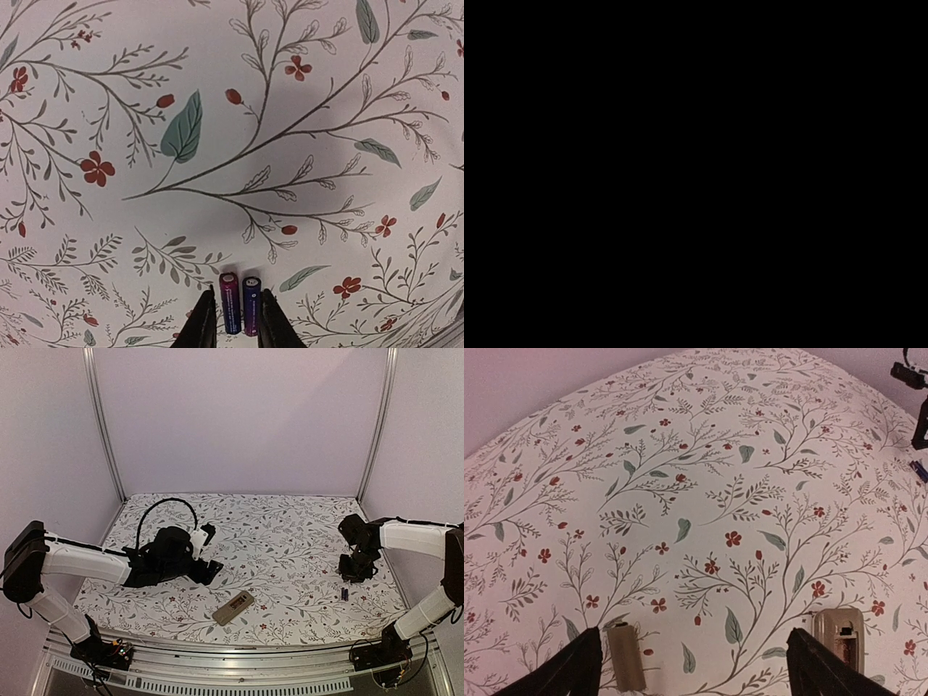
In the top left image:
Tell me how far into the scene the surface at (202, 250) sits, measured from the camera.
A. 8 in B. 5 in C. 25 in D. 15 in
B. 5 in
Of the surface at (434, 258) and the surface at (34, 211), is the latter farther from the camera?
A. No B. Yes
A. No
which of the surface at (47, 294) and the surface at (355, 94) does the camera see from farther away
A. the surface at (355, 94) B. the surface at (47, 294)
B. the surface at (47, 294)
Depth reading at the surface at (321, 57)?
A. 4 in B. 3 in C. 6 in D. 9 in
A. 4 in
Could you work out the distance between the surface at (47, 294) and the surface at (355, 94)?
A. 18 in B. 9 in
B. 9 in
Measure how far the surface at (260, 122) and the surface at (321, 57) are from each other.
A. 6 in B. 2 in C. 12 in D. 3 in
B. 2 in
